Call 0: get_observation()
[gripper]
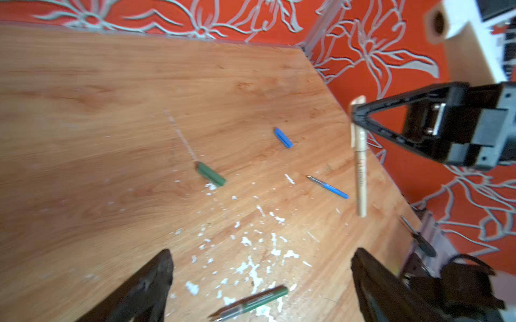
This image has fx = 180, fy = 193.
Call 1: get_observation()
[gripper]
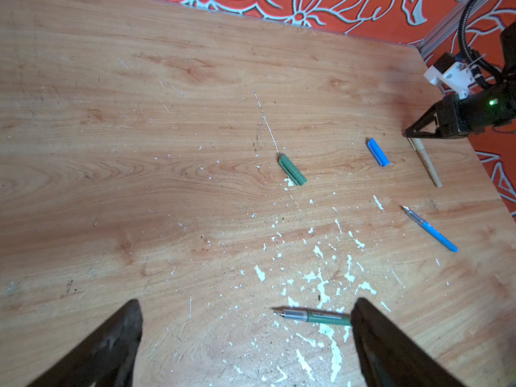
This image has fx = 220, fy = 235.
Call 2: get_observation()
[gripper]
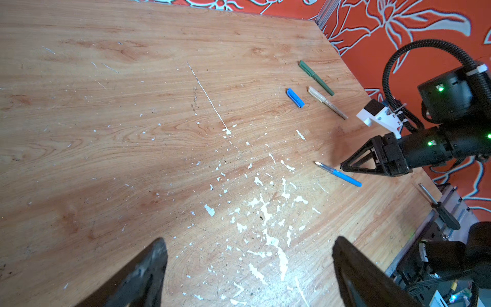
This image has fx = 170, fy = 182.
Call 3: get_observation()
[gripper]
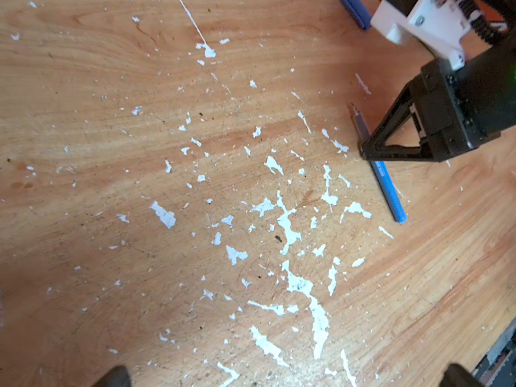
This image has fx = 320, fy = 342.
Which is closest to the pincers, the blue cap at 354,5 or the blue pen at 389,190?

The closer one is the blue pen.

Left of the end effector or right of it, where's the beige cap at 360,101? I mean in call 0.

That's right.

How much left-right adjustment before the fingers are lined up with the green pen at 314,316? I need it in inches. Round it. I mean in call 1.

4 inches to the right to line up with the green pen at 314,316.

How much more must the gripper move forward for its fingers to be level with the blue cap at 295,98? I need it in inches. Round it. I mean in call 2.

I'd say 15 inches.

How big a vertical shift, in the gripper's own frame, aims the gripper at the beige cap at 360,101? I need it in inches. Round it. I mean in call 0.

Moving 2 inches up aligns it.

